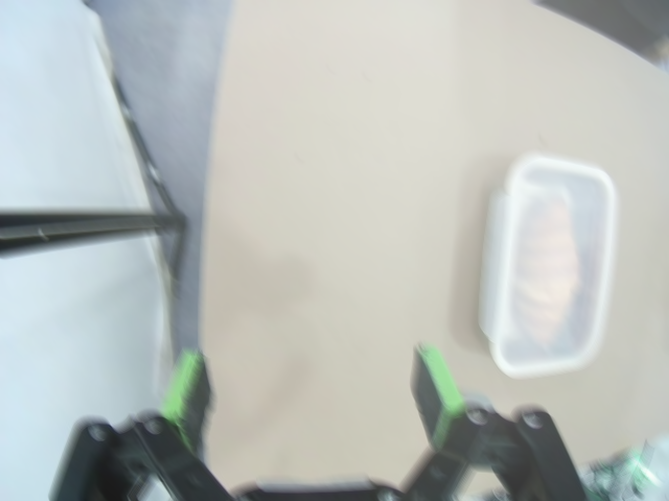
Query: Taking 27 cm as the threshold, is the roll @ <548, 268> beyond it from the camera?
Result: Yep
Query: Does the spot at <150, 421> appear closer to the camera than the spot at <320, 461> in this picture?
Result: Yep
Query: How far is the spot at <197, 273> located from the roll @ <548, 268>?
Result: 105.0 cm
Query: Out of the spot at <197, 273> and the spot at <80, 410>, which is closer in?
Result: The spot at <80, 410>
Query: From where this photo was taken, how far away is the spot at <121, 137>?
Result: 104.4 cm
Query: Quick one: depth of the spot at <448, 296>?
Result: 34.7 cm
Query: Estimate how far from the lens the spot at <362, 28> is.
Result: 30.9 cm
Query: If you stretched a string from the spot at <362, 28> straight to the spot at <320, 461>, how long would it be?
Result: 43.0 cm
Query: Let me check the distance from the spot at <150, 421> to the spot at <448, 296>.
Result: 30.3 cm
